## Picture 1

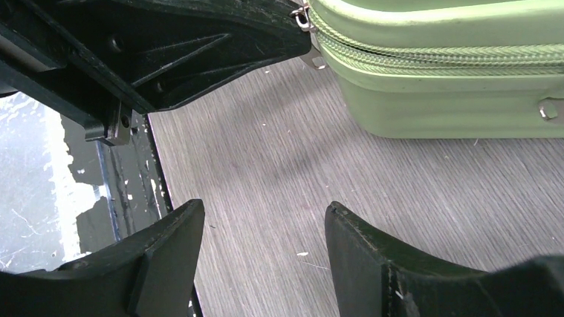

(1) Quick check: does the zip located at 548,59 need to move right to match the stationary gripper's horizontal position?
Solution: No
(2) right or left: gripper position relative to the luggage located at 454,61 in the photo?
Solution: Left
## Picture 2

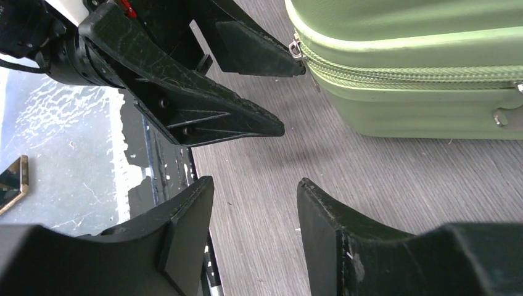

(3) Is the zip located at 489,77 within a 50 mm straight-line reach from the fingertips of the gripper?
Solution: No
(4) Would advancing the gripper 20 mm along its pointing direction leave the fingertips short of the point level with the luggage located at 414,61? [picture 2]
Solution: No
